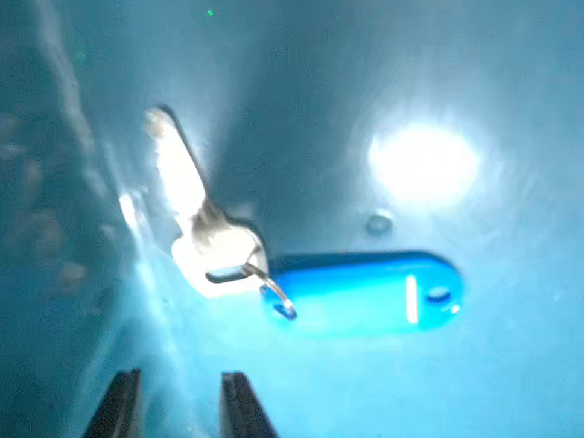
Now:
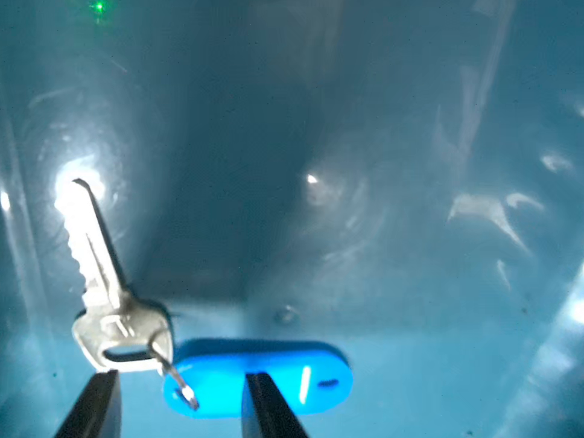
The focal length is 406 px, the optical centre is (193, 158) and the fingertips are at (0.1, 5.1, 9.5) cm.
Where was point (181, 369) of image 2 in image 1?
[279, 284]
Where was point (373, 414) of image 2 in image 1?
[502, 333]
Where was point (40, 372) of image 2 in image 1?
[152, 298]
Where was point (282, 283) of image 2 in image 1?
[375, 192]
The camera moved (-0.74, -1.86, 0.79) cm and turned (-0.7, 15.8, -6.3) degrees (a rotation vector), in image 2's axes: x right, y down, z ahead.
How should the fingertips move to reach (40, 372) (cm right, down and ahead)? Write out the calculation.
Match in image 1: (152, 298)
Lens distortion: small
Without the rotation = (152, 298) rotated by (0.7, -15.8, 6.3) degrees = (17, 291)
Shift in y = 291 - 372 = -81 px
Pixels from centre = 291 - 158 = 133 px
Depth = (focal length · move down - pixels from centre · move ahead) / shift = (406 · (-1.86) - 133 · 0.79) / (-81) = (-755.16 - 105.07) / (-81) = -860.23 / (-81) = 10.6 cm
Right of the camera ≈ -4.0 cm
Down from the camera ≈ 5.2 cm
Offset = (right, down, depth) - fingertips = (-4.0, 5.2, 10.6) - (0.1, 5.1, 9.5) = (-4.1, 0.1, 1.1) cm
Between the fingers? maybe
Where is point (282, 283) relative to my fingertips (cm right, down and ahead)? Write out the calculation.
Match in image 1: (375, 192)
Lens distortion: small
Without the rotation = (375, 192) rotated by (0.7, -15.8, 6.3) degrees = (249, 197)
Shift in y = 197 - 283 = -86 px
Pixels from centre = 197 - 158 = 39 px
Depth = (focal length · move down - pixels from centre · move ahead) / shift = (406 · (-1.86) - 39 · 0.79) / (-86) = (-755.16 - 30.81) / (-86) = -785.97 / (-86) = 9.1 cm
Right of the camera ≈ 2.0 cm
Down from the camera ≈ 2.6 cm
Offset = (right, down, depth) - fingertips = (2.0, 2.6, 9.1) - (0.1, 5.1, 9.5) = (1.9, -2.5, -0.4) cm
Between the fingers? no
